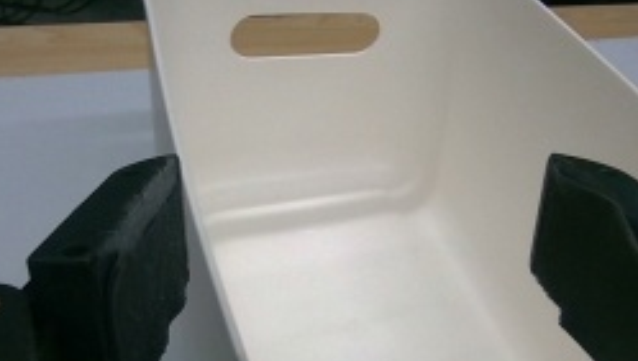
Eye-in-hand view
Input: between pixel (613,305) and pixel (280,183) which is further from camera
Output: pixel (280,183)
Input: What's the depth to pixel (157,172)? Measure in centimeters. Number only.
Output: 9.9
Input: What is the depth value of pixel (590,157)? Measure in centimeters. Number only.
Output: 24.5
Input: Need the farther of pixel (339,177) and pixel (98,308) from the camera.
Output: pixel (339,177)
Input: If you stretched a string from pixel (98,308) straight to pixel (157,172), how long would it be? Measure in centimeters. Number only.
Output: 3.3
